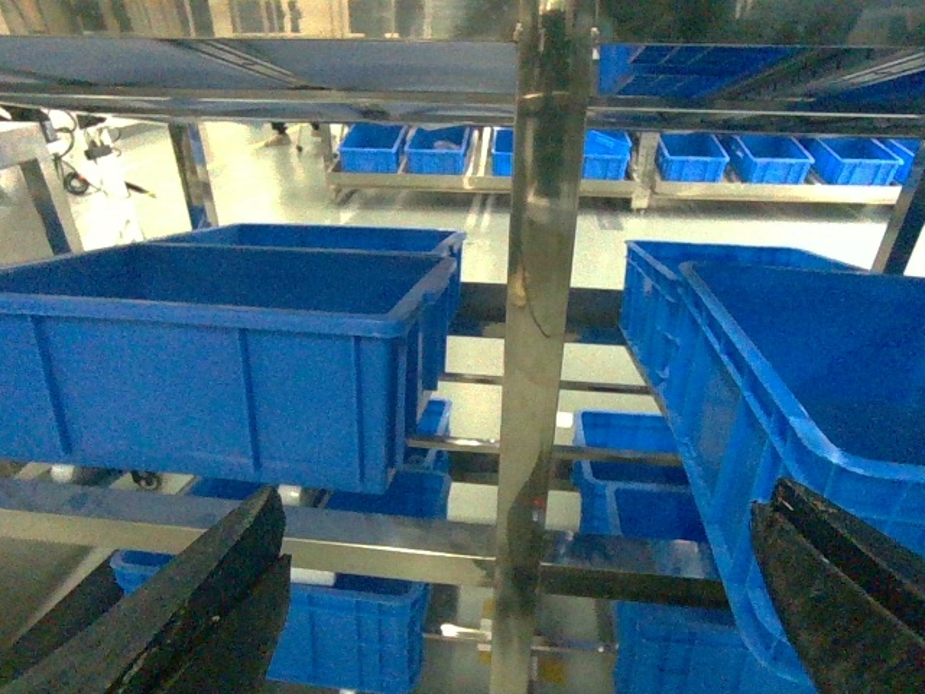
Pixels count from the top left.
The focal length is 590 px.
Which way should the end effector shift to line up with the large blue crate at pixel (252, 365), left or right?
For the large blue crate at pixel (252, 365), it's left.
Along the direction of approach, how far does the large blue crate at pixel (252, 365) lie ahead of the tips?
The large blue crate at pixel (252, 365): 35.7 cm.
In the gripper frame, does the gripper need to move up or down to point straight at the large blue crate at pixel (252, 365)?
To aim directly at the large blue crate at pixel (252, 365), the end effector must shift, in its own frame, down.
